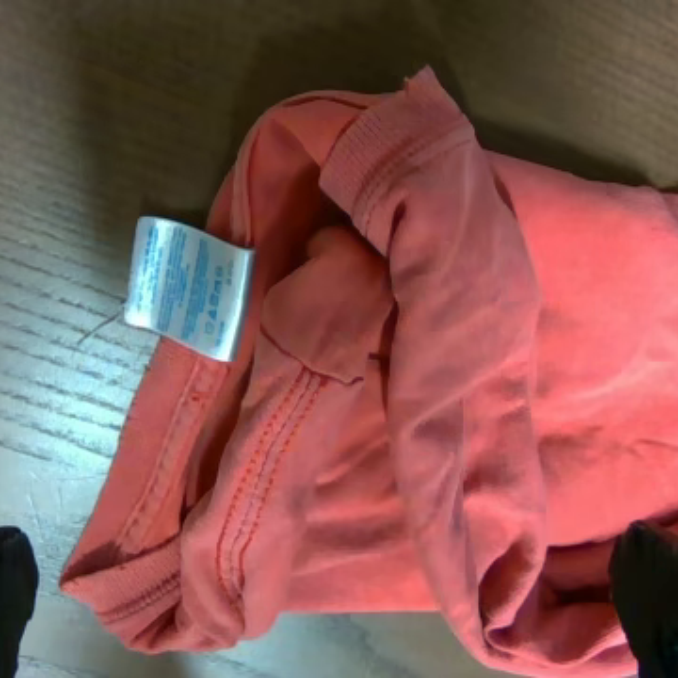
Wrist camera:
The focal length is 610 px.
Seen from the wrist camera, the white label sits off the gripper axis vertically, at 12 mm up.
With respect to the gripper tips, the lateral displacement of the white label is 36 mm left.
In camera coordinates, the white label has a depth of 166 mm.
